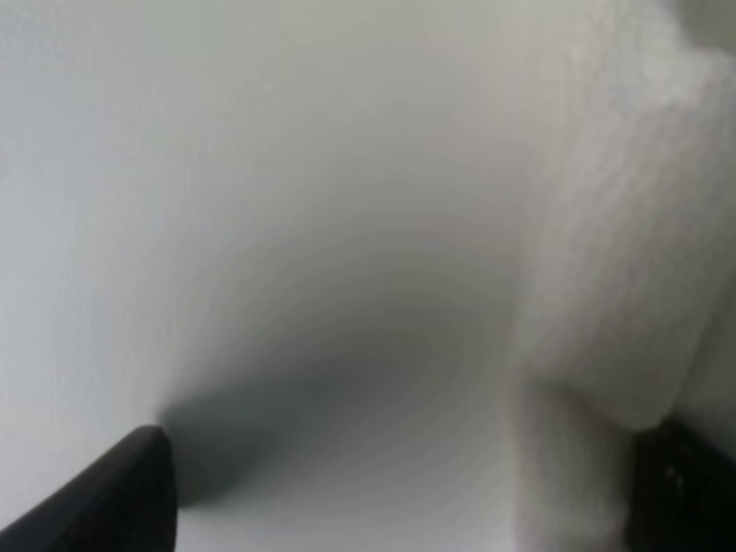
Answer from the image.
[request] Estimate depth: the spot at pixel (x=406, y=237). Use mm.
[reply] 106 millimeters
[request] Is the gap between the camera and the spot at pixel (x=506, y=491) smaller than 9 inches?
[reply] yes
